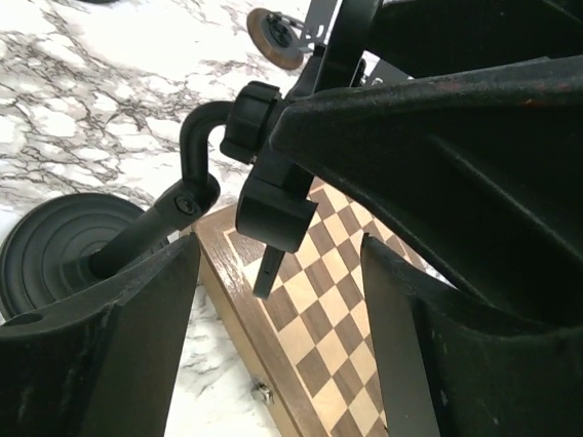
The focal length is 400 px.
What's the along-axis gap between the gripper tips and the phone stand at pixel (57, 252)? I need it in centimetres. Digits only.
5.6
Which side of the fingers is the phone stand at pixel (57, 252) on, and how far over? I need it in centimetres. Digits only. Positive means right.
-14.8
